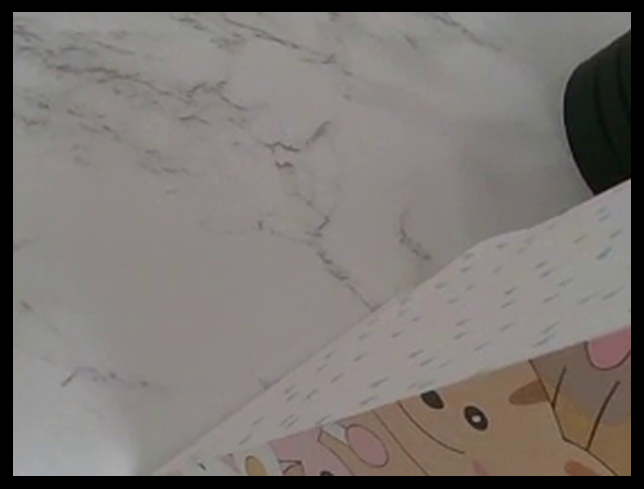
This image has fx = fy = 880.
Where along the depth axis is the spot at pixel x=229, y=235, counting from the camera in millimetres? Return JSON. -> {"answer_mm": 273}
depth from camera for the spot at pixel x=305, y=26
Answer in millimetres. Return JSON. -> {"answer_mm": 319}
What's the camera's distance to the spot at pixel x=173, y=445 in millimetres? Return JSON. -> {"answer_mm": 240}
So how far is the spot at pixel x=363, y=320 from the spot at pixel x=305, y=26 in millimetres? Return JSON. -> {"answer_mm": 110}
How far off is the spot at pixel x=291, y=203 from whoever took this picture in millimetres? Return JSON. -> {"answer_mm": 289}
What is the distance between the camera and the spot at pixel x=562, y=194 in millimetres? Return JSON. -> {"answer_mm": 358}
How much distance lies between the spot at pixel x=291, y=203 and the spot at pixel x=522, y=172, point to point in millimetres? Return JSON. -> {"answer_mm": 108}
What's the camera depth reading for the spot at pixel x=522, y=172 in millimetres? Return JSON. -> {"answer_mm": 350}
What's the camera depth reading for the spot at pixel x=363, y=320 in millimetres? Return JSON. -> {"answer_mm": 284}
